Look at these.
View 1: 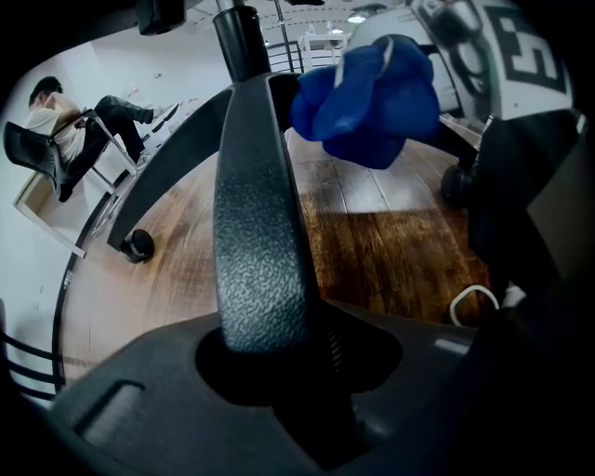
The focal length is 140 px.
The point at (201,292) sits 6 inches from the camera.
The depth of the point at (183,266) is 7 inches.
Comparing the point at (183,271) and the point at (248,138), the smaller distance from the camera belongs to the point at (248,138).
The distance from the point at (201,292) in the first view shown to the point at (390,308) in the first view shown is 9 inches.
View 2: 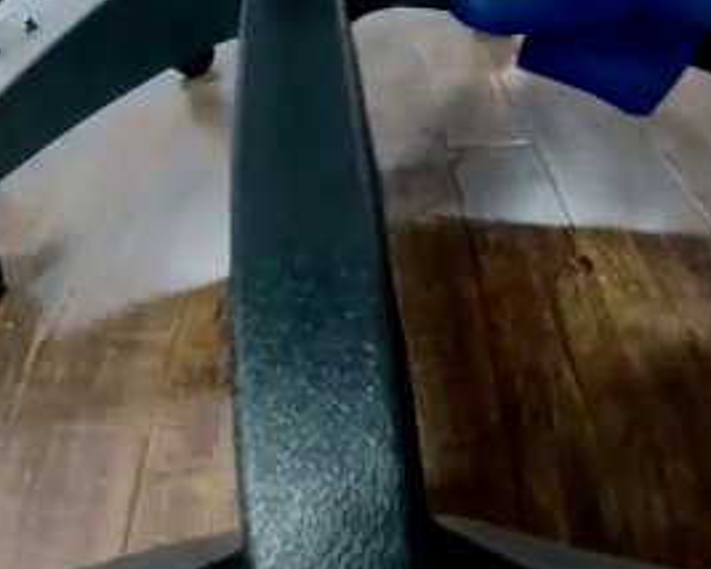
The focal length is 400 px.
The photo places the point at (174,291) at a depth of 9 inches.
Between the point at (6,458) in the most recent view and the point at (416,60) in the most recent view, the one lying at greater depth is the point at (416,60) in the most recent view.
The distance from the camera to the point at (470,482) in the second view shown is 5 inches.
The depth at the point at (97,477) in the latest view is 6 inches.
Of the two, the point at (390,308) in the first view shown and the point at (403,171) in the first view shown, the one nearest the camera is the point at (390,308) in the first view shown.
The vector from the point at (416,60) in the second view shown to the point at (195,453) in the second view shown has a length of 16 inches.
